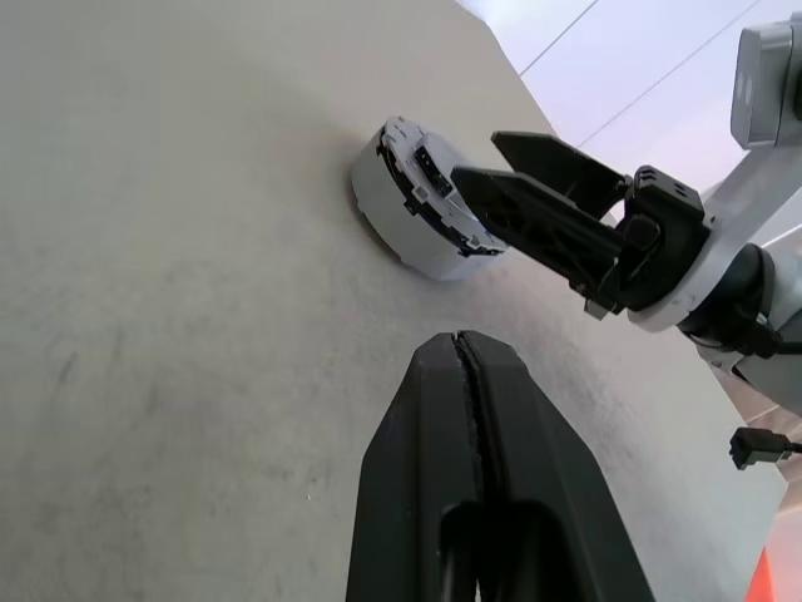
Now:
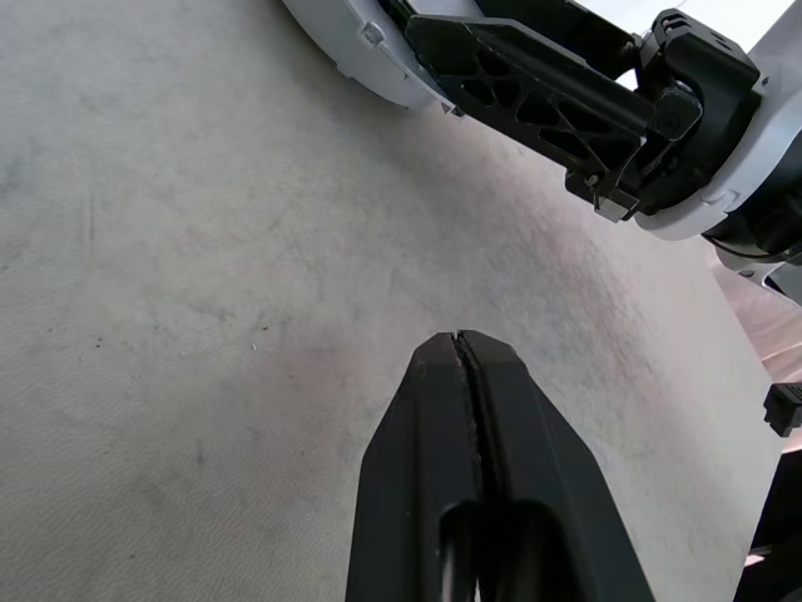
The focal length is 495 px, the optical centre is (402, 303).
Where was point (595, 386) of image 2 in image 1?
hidden
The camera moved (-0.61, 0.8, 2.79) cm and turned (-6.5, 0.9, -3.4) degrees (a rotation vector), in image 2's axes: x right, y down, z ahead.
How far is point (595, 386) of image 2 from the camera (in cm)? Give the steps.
Same point in image 1: hidden, so can't triangulate
Depth ≈ 22.3 cm
